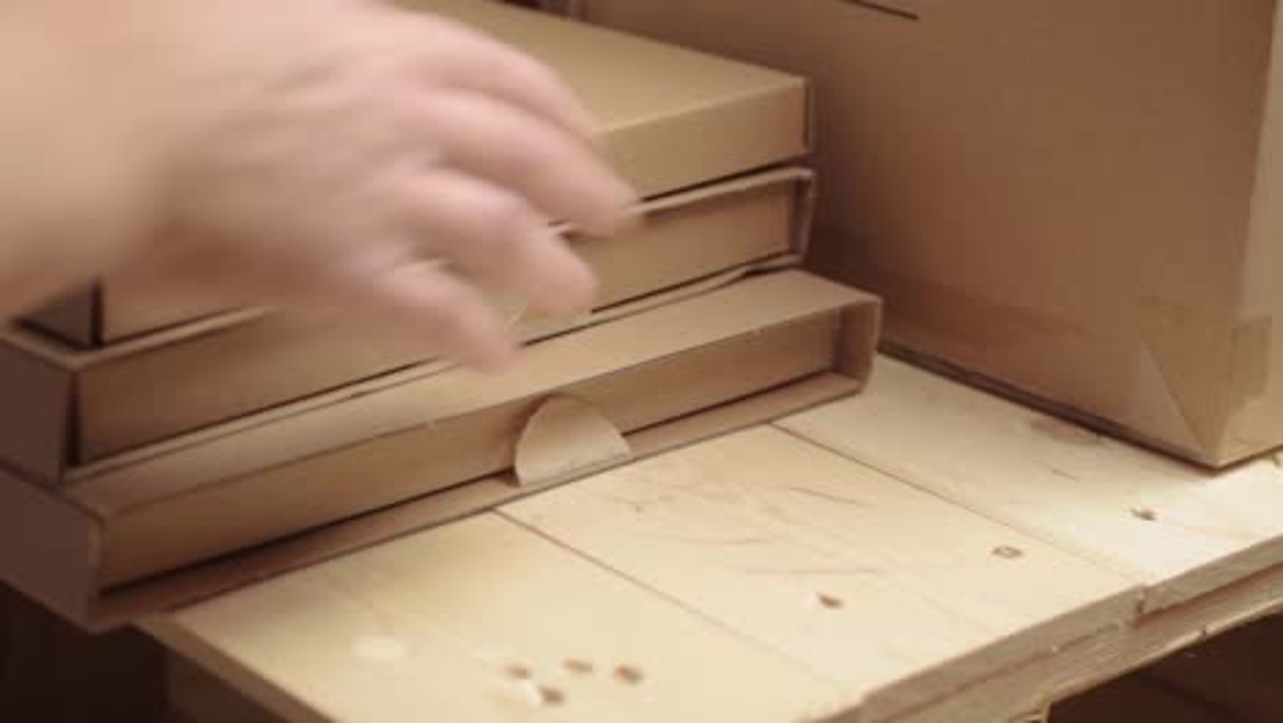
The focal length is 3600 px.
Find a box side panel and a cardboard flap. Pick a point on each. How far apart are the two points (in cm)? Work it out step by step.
Box side panel: pixel (440, 508), depth ≈ 138.8 cm
Cardboard flap: pixel (568, 442), depth ≈ 142.8 cm
Difference across the image ≈ 5.5 cm
Depth difference = 142.8 - 138.8 = 4.0 cm
Total distance = sqrt(difference across the image^2 + depth difference^2) = sqrt(5.5^2 + 4.0^2) = 6.8 cm
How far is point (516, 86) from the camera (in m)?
1.245
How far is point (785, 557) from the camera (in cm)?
137.5
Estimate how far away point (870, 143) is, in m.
1.568
